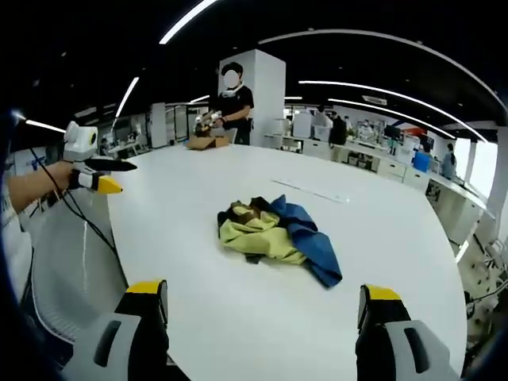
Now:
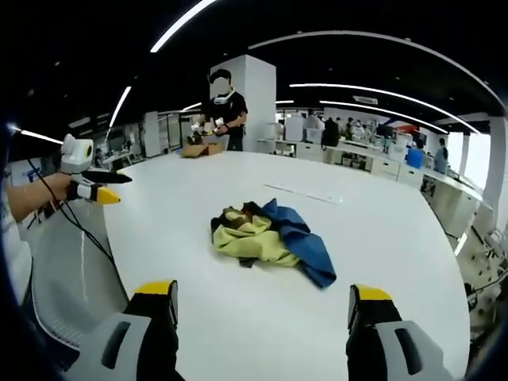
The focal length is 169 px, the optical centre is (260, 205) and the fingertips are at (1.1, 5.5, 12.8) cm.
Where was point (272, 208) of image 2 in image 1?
[281, 204]
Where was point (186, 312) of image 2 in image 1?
[189, 307]
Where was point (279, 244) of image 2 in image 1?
[287, 242]
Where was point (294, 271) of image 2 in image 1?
[300, 269]
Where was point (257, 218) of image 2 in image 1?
[265, 214]
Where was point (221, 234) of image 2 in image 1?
[228, 229]
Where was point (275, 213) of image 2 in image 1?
[283, 210]
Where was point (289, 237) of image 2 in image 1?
[297, 235]
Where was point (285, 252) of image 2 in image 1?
[292, 250]
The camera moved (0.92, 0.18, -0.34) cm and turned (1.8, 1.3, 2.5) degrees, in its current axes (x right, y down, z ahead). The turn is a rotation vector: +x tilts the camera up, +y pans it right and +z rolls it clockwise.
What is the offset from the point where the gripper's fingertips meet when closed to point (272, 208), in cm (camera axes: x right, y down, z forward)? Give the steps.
In image 1: (281, 204)
Lens distortion: small
Corrected for the turn = (281, 204) rotated by (-1.8, -1.3, -2.5) degrees = (277, 208)
Shift in x = 277 - 272 = 5 px, too small to triangulate
Estimated depth: about 34.0 cm
Right of the camera = (x - centre x) * depth / focal length = (272 - 260) * 34.0 / 169 = 2.4 cm
Down from the camera = (y - centre y) * depth / focal length = (208 - 205) * 34.0 / 169 = 0.6 cm
Offset = (right, down, depth) - fingertips = (2.4, 0.6, 34.0) - (1.1, 5.5, 12.8) = (1.3, -4.9, 21.2) cm
Would the fingertips close on that exact spot? no
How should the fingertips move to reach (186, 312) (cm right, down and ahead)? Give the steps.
In image 1: (189, 307)
Lens distortion: too large to triangulate
Estimated depth: about 19.4 cm
Right of the camera: about -10.8 cm
Down from the camera: about 15.7 cm
Offset = (right, down, depth) - fingertips = (-10.8, 15.7, 19.4) - (1.1, 5.5, 12.8) = (-11.9, 10.2, 6.6) cm
Would the fingertips close on that exact spot? no
